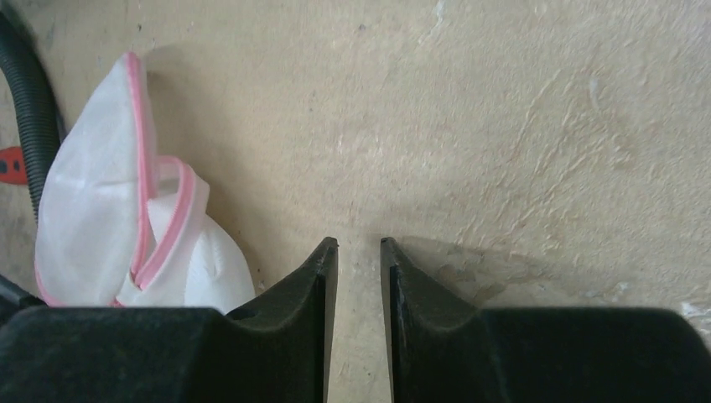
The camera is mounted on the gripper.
Point (x=282, y=308) sits 7.7 centimeters from the camera.
In this photo, of point (x=168, y=264) and point (x=509, y=159), the one closer to the camera is point (x=509, y=159).
Point (x=600, y=136) sits 11.3 centimeters from the camera.
